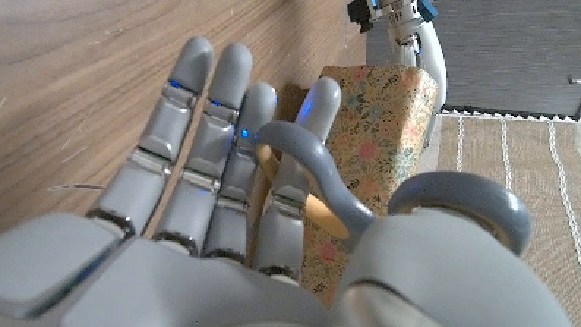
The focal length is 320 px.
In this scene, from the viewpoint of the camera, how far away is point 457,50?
1869mm

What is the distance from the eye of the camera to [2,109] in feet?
0.54

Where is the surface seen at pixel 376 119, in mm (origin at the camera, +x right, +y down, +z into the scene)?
(105, -49, 410)

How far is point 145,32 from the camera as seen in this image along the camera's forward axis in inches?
9.64

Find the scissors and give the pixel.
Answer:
(305, 163)

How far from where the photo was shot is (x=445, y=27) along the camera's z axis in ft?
6.04

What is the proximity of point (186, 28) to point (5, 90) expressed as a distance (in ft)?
0.49

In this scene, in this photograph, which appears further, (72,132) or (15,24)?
(72,132)

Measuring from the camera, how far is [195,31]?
0.29m

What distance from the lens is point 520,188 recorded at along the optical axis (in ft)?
2.62

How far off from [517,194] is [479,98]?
4.440ft

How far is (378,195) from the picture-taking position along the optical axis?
38.0 centimetres

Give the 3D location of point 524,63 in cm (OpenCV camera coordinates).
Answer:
(121.1, -47.2, 177.9)

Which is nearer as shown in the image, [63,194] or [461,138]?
[63,194]

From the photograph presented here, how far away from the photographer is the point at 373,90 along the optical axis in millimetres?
420

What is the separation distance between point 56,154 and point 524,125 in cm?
112.9

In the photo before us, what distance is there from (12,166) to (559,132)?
1.16m

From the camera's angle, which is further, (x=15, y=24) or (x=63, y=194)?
(x=63, y=194)
